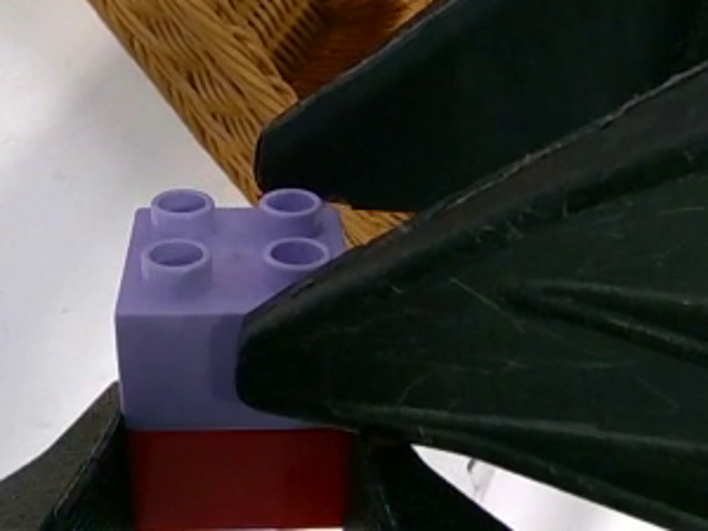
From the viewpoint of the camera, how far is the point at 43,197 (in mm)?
350

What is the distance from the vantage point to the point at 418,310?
9.8 cm

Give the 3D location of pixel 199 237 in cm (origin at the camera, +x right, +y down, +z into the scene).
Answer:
(-2.2, -0.4, 13.0)

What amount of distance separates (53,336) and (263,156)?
22.7 centimetres

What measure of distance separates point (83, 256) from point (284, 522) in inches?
10.11

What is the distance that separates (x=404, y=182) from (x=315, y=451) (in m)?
0.054

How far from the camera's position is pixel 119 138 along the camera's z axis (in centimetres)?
37.6

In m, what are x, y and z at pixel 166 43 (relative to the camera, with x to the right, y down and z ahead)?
(-0.075, -0.088, 0.364)

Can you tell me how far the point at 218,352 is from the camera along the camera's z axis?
115 mm

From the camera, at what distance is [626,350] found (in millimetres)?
99

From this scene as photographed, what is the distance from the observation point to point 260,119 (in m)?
0.365

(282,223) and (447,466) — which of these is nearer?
(282,223)

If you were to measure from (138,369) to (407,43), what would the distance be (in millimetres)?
67

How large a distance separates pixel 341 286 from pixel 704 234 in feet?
0.118

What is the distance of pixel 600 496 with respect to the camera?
107 mm

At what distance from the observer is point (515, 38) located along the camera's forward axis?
14.5cm

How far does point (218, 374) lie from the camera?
11.7 cm

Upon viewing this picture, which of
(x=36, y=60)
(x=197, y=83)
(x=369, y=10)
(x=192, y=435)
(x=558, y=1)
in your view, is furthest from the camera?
(x=369, y=10)

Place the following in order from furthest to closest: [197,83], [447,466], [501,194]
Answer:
[447,466] > [197,83] > [501,194]

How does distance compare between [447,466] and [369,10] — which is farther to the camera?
[447,466]

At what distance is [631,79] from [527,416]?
0.069 metres

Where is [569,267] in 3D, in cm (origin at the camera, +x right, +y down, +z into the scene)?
(2.1, 0.0, 9.4)

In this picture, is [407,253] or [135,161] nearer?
[407,253]
